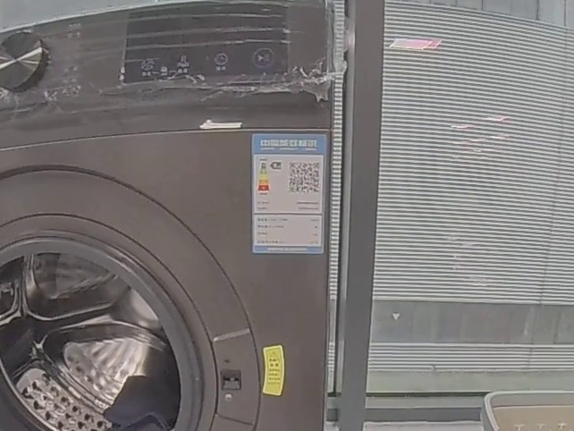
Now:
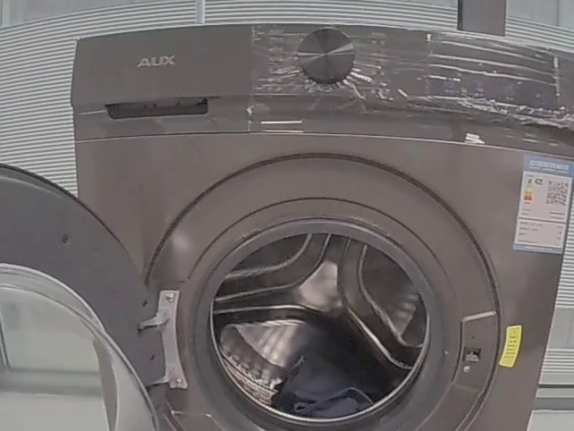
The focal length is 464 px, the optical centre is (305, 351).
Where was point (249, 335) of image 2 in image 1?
[84, 355]
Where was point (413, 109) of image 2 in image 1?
[112, 103]
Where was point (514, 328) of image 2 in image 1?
[273, 348]
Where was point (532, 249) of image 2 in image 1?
[277, 251]
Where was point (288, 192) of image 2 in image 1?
[12, 212]
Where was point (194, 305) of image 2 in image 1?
out of view
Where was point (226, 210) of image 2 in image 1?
out of view
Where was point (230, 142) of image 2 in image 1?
out of view
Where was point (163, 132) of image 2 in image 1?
out of view
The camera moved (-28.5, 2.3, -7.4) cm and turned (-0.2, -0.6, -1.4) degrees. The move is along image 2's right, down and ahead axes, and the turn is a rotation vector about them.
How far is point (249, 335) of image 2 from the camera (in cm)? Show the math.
Same point in image 1: (84, 355)
Lens distortion: too large to triangulate
Depth ≈ 87.7 cm
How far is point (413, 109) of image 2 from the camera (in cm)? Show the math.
Same point in image 1: (112, 103)
Lens distortion: too large to triangulate
Depth ≈ 45.6 cm
